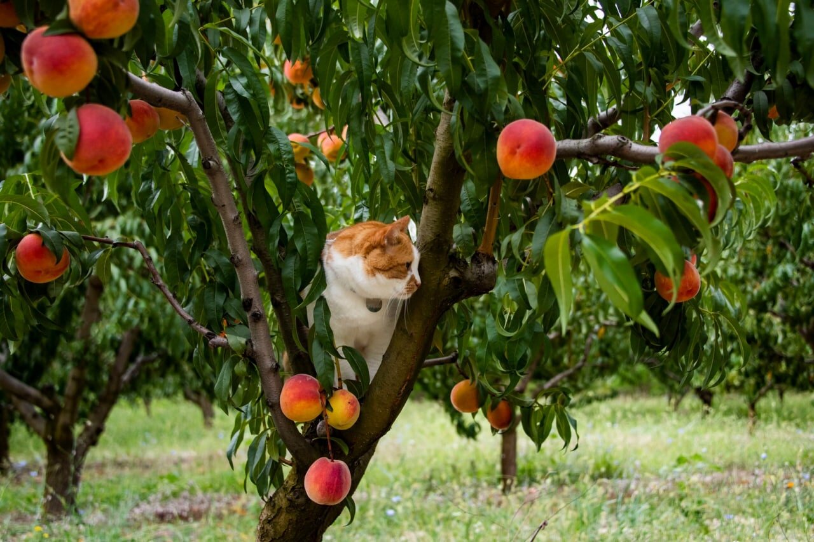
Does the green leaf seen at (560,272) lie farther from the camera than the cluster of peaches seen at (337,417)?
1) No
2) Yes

1

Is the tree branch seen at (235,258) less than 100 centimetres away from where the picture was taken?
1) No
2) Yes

1

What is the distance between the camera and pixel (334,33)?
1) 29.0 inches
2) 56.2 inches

2

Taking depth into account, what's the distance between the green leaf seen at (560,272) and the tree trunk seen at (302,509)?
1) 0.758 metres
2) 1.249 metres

1

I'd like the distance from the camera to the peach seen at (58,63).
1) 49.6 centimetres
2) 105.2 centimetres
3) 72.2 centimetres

2

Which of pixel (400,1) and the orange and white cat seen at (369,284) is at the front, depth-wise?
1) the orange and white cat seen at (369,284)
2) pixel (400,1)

2

